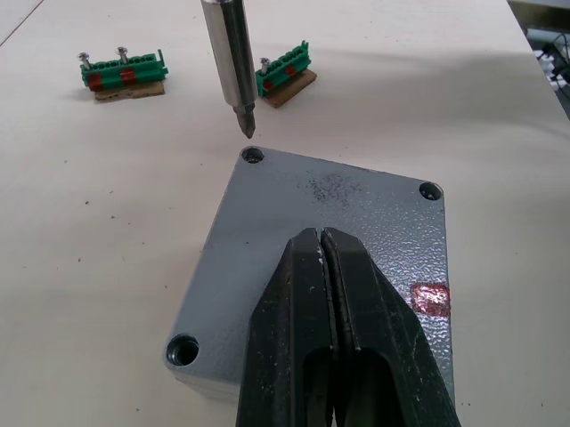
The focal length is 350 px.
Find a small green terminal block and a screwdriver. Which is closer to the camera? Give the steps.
Small green terminal block: pixel (294, 62), depth ≈ 22.4 cm
Screwdriver: pixel (224, 15), depth ≈ 8.7 cm
Depths: 8.7 < 22.4
Answer: screwdriver
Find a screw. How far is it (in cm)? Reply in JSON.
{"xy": [84, 57], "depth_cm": 20.6}
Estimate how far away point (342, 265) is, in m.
0.079
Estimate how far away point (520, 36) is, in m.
0.301
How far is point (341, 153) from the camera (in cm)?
20.1
